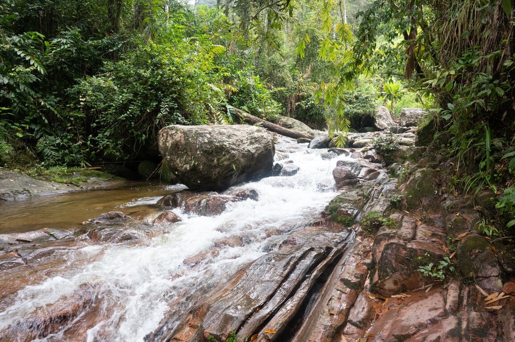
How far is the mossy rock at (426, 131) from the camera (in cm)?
364.6
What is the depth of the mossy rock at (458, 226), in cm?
228.9
